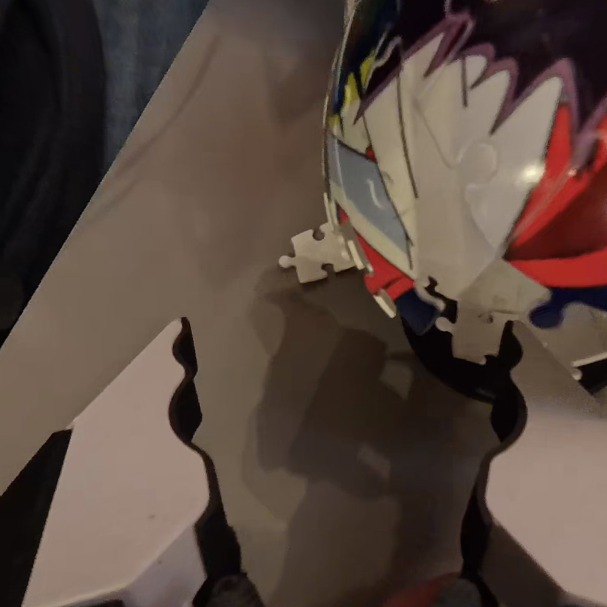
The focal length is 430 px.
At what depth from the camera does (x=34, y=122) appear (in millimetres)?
252

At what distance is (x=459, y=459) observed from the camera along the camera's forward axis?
142 millimetres

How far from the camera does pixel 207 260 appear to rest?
0.688ft

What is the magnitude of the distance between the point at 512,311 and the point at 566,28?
38 mm

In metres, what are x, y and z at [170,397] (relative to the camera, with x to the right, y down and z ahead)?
(-0.029, 0.022, 0.096)

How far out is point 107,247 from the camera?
0.23 m

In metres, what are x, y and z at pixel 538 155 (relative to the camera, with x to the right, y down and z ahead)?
(0.032, -0.019, 0.058)

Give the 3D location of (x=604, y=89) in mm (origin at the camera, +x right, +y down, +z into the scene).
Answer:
(37, -26, 53)

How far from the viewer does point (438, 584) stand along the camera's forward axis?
124 millimetres

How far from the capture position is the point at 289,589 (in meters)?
0.13

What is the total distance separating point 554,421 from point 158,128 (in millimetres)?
250

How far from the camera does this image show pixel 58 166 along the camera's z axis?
0.834 ft

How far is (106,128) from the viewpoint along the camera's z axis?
0.927 ft

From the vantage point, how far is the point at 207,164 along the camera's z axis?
0.24 metres
